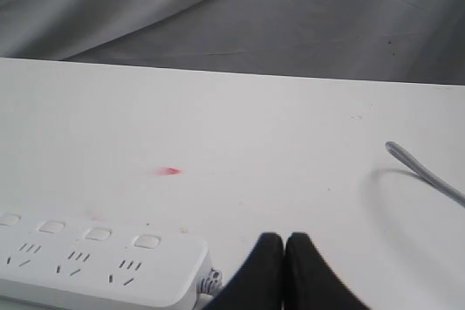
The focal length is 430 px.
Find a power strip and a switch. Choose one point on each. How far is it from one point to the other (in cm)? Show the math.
Power strip: pixel (117, 272), depth ~ 31.1 cm
Switch: pixel (150, 242), depth ~ 33.7 cm
Difference in the image plane ~ 2.3 cm
Depth difference = 33.7 - 31.1 = 2.6 cm
Distance = sqrt(difference in the image plane**2 + depth difference**2) = sqrt(2.3**2 + 2.6**2) = 3.5 cm
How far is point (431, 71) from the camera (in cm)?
120.9
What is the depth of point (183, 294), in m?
0.299
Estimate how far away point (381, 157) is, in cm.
49.7
